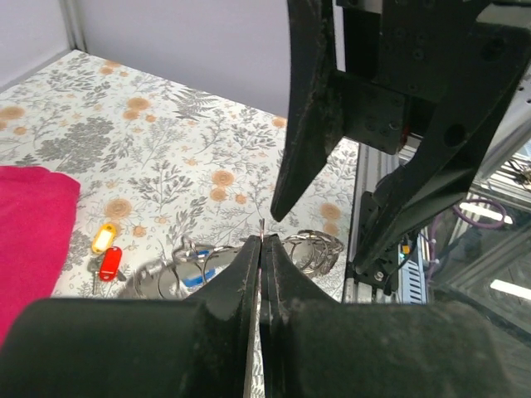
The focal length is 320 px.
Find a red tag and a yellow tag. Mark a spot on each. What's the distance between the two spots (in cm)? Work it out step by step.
Red tag: at (113, 254), depth ~ 43.6 cm
Yellow tag: at (102, 242), depth ~ 44.9 cm
Difference across the image ~ 2.6 cm
Depth difference = 44.9 - 43.6 = 1.3 cm
Straight-line distance = sqrt(difference across the image**2 + depth difference**2) = sqrt(2.6**2 + 1.3**2) = 2.9 cm
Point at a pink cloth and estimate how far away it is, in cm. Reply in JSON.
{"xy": [37, 196], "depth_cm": 44.4}
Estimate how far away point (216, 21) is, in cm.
67.9
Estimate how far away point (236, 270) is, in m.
0.099
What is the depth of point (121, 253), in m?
0.441
